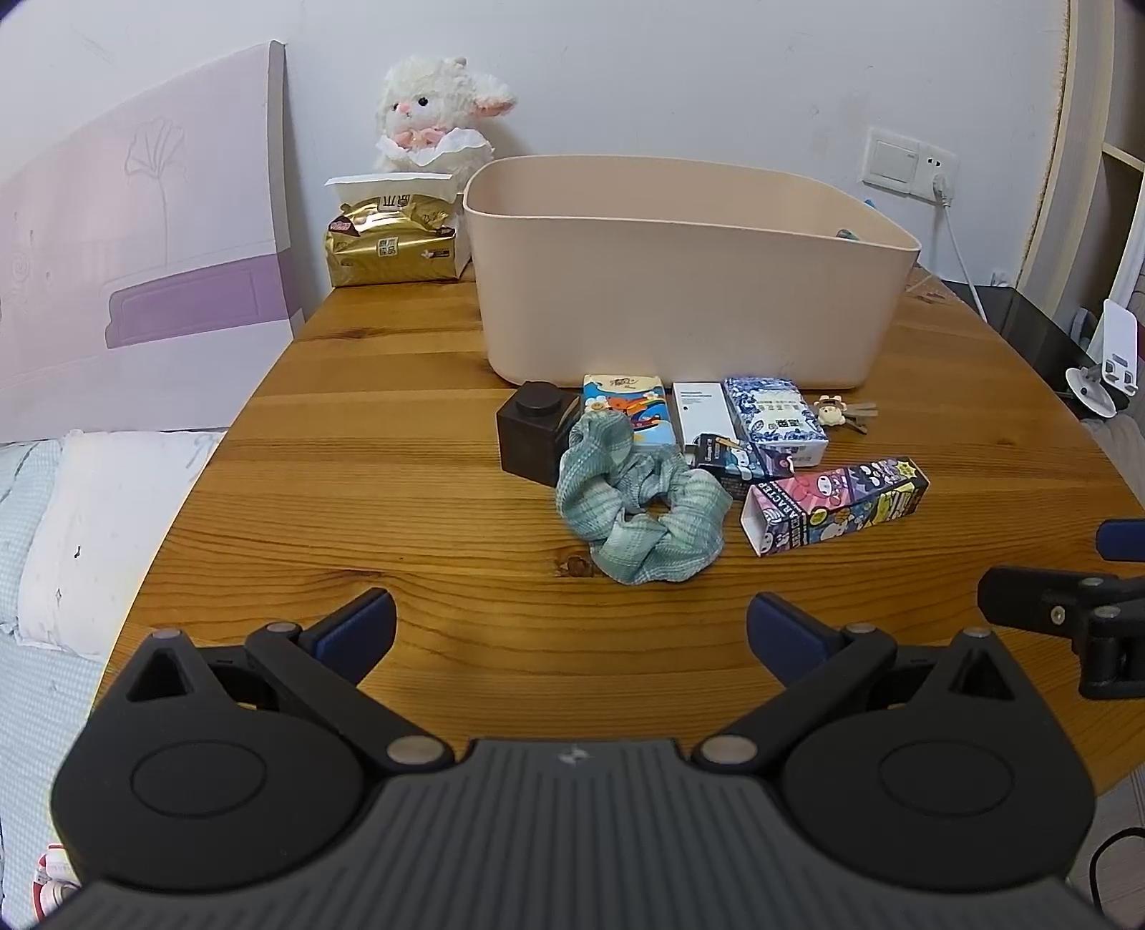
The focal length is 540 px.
depth of the long cartoon box
Round it.
Close to 24 cm.
depth of the blue-patterned pack
Round it.
Close to 29 cm.
depth of the plush lamb
Round it.
Close to 46 cm.
depth of the green scrunchie
Round it.
Close to 24 cm.
Planning a pinch grasp on the green scrunchie: how wide is it? Round it.
About 8 cm, judging by the image.
